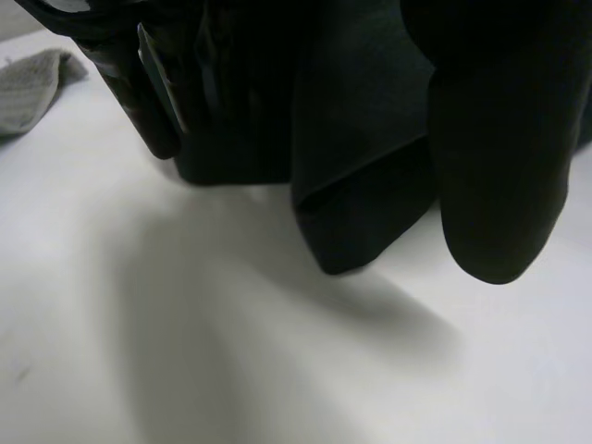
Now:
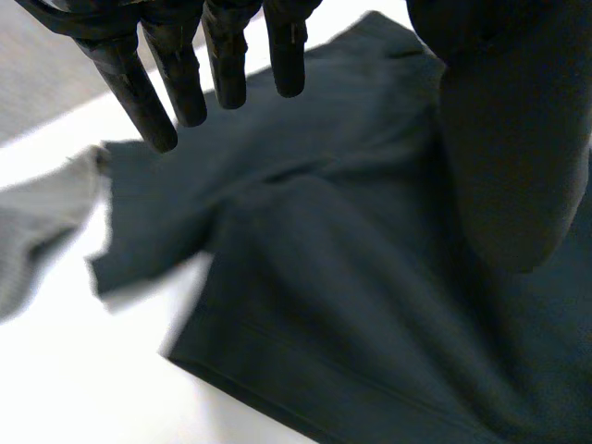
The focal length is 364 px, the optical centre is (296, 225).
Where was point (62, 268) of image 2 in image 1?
out of view
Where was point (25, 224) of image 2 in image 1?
out of view
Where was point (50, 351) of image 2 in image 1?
out of view
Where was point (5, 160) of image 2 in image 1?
out of view
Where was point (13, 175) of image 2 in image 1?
out of view
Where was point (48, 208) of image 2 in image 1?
out of view
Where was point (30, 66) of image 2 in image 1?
out of view
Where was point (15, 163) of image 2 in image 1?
out of view
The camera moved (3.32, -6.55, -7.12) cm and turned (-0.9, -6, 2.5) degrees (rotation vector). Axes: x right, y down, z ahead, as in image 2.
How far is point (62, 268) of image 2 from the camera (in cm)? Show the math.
In image 1: out of view, so can't triangulate
Estimated depth ≈ 31.7 cm
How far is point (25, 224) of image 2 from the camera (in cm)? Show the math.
In image 1: out of view, so can't triangulate
Estimated depth ≈ 32.6 cm
